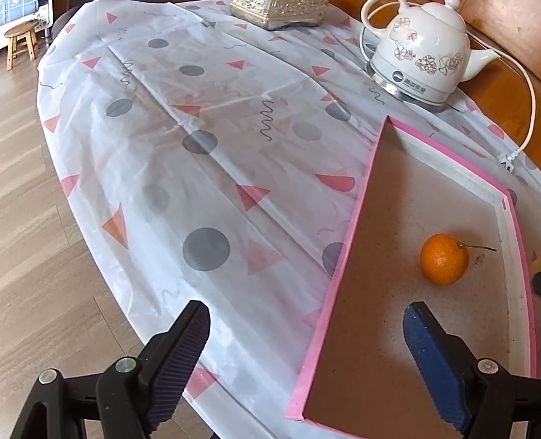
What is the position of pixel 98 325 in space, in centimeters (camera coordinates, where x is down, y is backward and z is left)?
(23.2, -55.6, 39.2)

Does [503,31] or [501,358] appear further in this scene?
[503,31]

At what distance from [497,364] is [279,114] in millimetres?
273

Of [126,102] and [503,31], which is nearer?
[126,102]

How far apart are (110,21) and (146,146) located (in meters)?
0.335

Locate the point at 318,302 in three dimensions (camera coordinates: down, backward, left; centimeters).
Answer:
(5.0, -17.3, -2.9)

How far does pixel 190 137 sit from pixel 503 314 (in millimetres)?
312

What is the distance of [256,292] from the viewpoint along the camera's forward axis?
170 millimetres

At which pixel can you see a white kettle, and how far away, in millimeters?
(419, 50), 322 millimeters

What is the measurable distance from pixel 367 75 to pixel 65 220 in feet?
2.612

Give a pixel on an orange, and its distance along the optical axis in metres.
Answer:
(444,258), 0.179 metres

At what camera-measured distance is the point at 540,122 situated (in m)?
0.329

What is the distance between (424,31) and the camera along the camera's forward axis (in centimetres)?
30.8

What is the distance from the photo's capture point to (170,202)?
0.193 metres

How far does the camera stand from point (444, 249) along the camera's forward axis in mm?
180

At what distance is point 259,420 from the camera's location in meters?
0.140

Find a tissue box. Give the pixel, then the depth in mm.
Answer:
(280, 0), 395 mm

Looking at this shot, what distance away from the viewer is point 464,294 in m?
0.196

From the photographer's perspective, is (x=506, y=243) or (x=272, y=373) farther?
(x=506, y=243)

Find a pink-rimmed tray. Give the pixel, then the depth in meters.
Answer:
(342, 258), 0.167 meters

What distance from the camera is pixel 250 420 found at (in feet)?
0.461
